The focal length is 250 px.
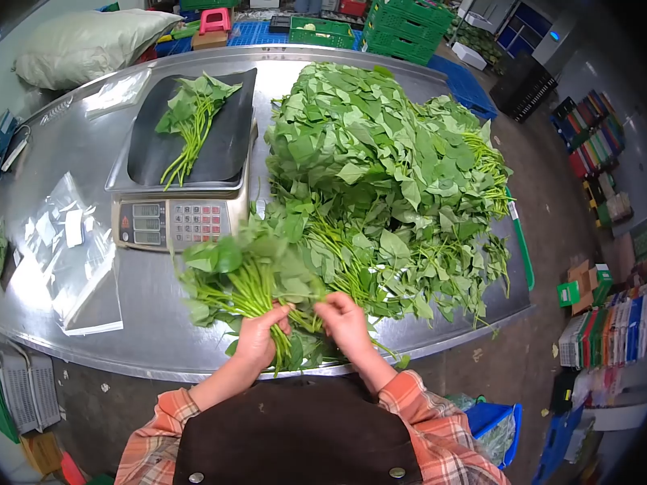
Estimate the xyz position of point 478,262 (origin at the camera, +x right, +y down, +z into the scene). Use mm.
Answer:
(409, 53, 564)

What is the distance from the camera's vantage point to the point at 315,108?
1.338 ft

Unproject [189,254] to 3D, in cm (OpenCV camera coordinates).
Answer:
(-19.7, 1.8, 33.0)

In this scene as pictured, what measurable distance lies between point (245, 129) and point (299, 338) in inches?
16.29

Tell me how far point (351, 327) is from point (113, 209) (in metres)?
0.566

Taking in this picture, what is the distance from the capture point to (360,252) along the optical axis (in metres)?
0.540

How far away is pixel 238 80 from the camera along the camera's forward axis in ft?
1.683

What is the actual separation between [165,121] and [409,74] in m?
1.029

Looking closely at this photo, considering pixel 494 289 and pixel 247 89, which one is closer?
pixel 247 89

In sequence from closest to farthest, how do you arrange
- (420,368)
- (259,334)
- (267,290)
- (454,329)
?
(259,334) < (267,290) < (454,329) < (420,368)

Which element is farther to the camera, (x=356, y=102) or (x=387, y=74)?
(x=387, y=74)

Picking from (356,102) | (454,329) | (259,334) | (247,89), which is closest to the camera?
(259,334)

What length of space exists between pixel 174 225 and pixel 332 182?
13.03 inches

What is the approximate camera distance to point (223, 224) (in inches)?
18.34

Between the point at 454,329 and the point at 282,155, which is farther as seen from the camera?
the point at 454,329

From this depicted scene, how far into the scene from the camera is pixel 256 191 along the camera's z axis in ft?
1.838

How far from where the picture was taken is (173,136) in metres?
0.445

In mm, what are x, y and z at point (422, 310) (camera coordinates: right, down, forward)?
(238, 161, 545)

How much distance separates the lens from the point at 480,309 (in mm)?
567

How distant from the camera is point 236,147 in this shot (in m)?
0.427

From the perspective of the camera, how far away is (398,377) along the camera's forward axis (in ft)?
1.083

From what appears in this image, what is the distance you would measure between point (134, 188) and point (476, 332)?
0.862 m

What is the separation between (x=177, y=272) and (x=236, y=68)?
763mm
